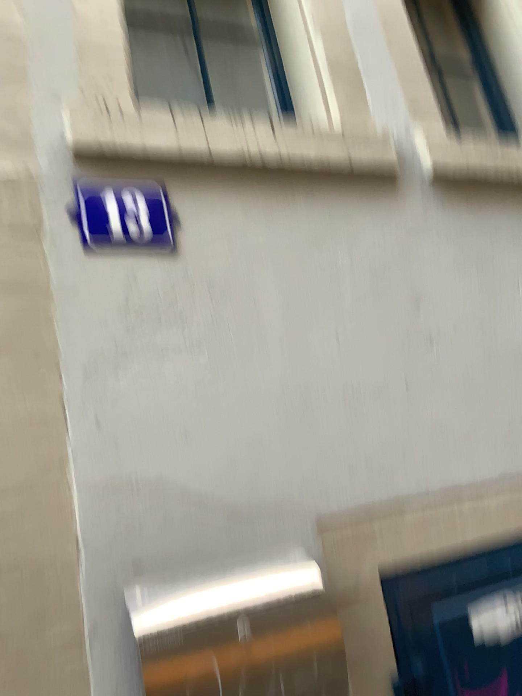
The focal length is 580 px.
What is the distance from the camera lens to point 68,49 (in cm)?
138

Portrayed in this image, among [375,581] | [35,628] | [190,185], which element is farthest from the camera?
[190,185]

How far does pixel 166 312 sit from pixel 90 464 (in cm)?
36

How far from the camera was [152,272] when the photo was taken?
128 centimetres

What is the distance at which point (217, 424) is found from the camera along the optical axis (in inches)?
48.5

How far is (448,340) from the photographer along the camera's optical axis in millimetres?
1544

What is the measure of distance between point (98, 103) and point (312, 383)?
82cm

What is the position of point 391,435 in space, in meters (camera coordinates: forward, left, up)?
(1.39, -0.31, -0.21)

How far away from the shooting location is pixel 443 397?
148 centimetres

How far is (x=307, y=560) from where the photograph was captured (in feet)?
3.86

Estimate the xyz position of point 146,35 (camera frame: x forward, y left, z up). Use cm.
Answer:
(176, 35, 94)

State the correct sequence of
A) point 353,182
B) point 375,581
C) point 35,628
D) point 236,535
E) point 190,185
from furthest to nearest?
1. point 353,182
2. point 190,185
3. point 375,581
4. point 236,535
5. point 35,628

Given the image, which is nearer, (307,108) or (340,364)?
(340,364)

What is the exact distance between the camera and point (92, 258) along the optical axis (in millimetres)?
1238

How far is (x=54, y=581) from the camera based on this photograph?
3.39ft

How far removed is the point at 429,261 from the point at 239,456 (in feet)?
2.56

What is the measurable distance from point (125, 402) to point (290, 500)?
0.41 metres

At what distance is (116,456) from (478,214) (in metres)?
1.25

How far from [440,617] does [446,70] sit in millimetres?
1937

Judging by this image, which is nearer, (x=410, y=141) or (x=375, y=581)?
(x=375, y=581)

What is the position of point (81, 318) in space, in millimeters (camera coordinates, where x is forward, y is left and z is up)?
(1190, 368, 57)

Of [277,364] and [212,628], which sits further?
[277,364]

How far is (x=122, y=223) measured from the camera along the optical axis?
128 centimetres
